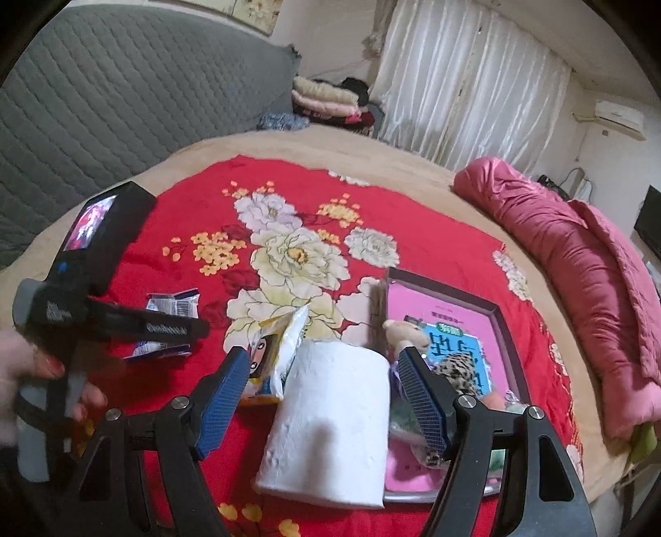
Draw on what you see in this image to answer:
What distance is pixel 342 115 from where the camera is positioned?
154.3cm

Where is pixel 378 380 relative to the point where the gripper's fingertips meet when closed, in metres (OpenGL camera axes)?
(0.039, -0.038, -0.054)

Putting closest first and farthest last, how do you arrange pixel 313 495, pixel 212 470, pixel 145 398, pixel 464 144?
1. pixel 313 495
2. pixel 212 470
3. pixel 145 398
4. pixel 464 144

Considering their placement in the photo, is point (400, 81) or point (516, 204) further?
point (400, 81)

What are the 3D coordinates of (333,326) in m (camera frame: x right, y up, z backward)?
(0.008, -0.050, -0.293)

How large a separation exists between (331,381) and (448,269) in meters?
0.396

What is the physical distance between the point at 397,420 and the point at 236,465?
5.70 inches

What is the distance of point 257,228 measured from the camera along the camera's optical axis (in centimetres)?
41.9

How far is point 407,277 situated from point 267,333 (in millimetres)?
221

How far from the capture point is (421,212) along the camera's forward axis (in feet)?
2.064

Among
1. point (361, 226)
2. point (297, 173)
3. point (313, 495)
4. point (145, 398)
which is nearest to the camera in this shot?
point (313, 495)

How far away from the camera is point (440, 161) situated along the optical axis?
2.383 meters

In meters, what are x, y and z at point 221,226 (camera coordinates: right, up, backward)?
(-0.175, 0.095, -0.396)

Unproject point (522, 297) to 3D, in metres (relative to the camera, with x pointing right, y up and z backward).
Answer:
(0.464, -0.035, -0.472)

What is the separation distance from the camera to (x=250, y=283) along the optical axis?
1.032 ft

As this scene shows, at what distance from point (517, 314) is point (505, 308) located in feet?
0.117

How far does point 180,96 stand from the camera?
1.883 feet

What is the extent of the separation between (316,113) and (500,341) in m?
1.829

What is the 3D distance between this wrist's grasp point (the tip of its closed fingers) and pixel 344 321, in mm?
177

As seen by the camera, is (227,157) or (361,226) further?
(227,157)

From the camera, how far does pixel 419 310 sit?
34.9cm

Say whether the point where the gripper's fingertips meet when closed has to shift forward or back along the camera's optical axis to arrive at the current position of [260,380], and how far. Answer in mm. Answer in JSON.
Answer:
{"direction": "forward", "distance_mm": 65}

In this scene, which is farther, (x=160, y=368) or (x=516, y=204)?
(x=516, y=204)

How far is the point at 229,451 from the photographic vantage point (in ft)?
0.550

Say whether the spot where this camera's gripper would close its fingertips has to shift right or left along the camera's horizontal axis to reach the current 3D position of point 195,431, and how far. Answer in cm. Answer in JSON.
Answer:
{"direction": "left", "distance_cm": 4.2}

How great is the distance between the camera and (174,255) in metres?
0.315

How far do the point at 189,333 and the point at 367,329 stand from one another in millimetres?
208
